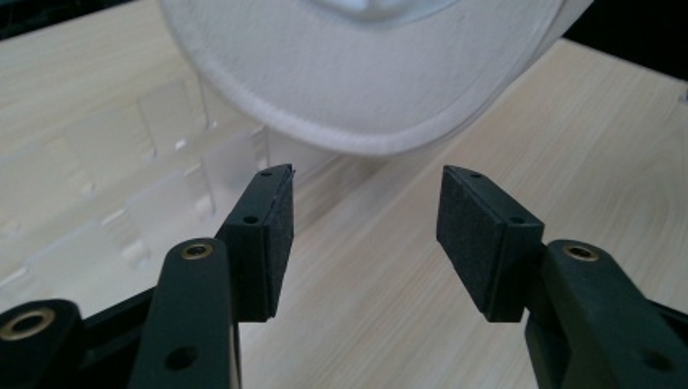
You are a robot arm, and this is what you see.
Judging by eye, the spot at 399,213 is 232 mm from the camera.
Seen from the camera, the spot at 646,235 lies at a depth of 228 mm.
Looking through the camera, the spot at 137,167 is about 213 mm away.
The spot at 604,256 lies at roughly 72 mm from the camera.
Comparing how far the spot at 573,51 and the spot at 120,146 are from the camera, the farther is the spot at 573,51.
